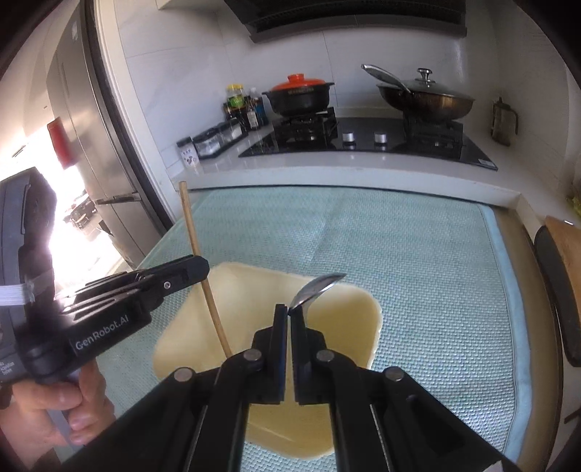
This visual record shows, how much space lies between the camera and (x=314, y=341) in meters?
0.093

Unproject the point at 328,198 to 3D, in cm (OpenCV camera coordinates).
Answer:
(9.0, -11.6, 47.1)

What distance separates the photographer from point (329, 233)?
39.9 centimetres

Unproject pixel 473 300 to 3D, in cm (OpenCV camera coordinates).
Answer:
(27.0, 7.1, 23.4)

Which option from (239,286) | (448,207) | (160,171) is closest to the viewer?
(239,286)

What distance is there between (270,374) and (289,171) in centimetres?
49.8

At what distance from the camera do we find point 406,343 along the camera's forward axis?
9.02 inches

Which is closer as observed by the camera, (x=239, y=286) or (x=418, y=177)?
(x=239, y=286)

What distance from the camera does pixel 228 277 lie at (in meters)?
0.209

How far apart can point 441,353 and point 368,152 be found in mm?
469

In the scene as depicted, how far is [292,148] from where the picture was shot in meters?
0.596

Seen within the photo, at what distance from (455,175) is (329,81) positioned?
723 mm

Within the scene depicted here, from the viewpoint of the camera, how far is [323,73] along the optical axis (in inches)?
28.79

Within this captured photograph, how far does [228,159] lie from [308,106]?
1.034 ft

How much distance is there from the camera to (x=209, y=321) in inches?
7.84

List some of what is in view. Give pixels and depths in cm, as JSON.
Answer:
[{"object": "bin", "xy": [367, 305], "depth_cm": 14.9}, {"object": "metal spoon", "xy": [320, 285], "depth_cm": 13.3}]

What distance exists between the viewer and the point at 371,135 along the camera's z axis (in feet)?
1.817

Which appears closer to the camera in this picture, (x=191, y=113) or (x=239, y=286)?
(x=239, y=286)
